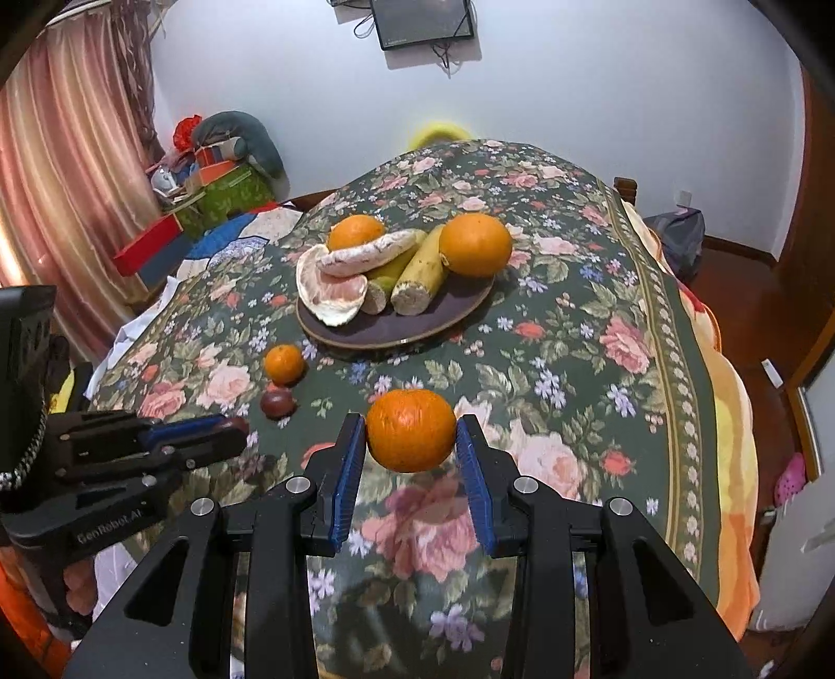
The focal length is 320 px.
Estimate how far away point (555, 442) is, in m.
0.180
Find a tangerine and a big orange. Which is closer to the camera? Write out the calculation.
Tangerine: at (285, 364), depth ≈ 24.3 cm
Big orange: at (410, 425), depth ≈ 11.2 cm
Compare the depths: 11.2 < 24.3
Answer: big orange
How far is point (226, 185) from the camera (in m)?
1.294
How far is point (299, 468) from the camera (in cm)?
18.8
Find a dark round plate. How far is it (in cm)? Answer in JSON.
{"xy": [459, 298], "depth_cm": 28.3}
